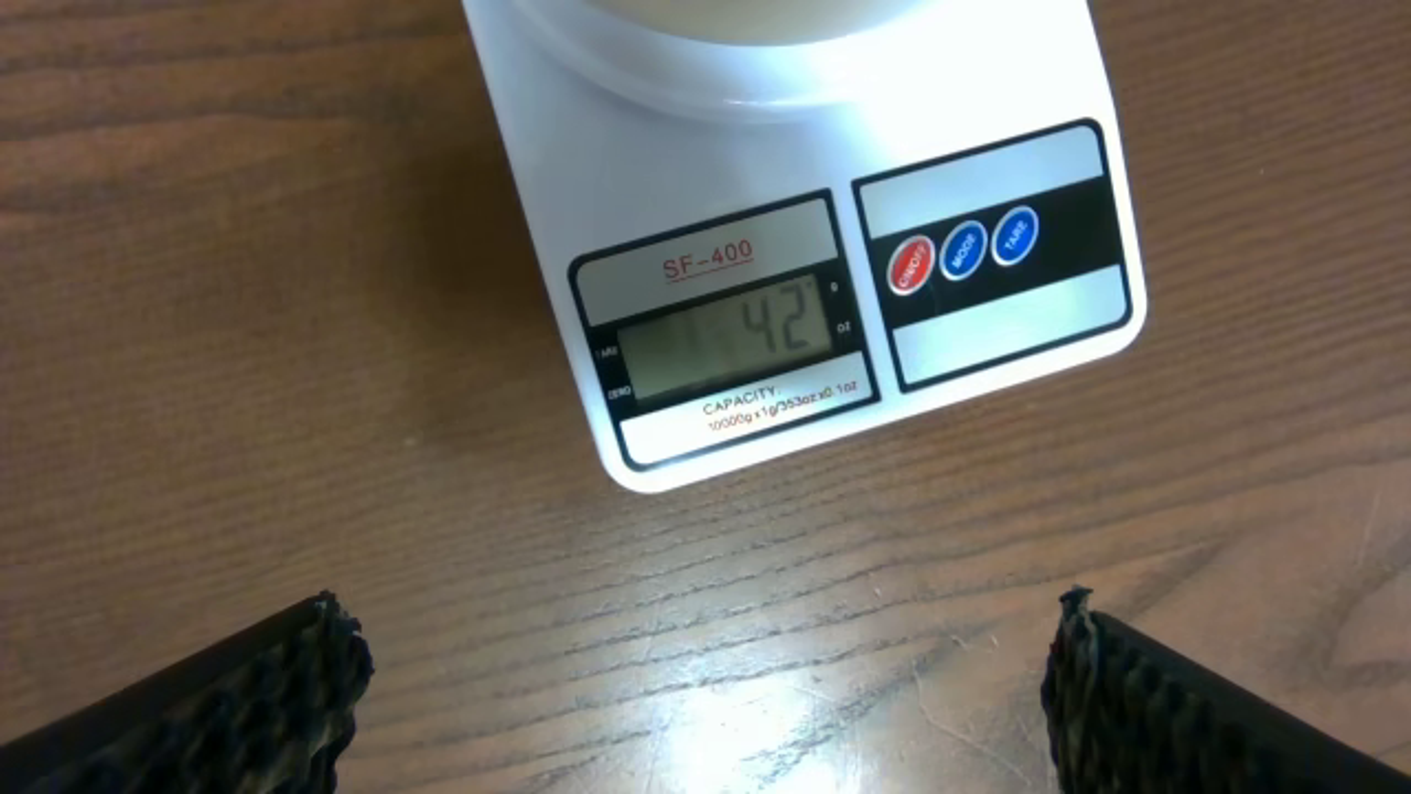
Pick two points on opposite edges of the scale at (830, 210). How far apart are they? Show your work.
Real span: about 14.7 cm
Edges: (537, 253), (1108, 90)
Span in the image = sqrt((1108 - 537)^2 + (253 - 90)^2) = 594 px
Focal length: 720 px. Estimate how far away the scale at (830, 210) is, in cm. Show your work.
Distance from the camera = focal length * real span / span in the image = 720 * 14.7 / 594 = 17.8 cm
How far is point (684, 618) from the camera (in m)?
0.195
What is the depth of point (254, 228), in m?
0.184
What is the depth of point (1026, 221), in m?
0.181
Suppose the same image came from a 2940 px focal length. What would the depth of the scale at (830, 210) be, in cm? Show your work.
Distance from the camera = focal length * real span / span in the image = 2940 * 14.7 / 594 = 72.8 cm
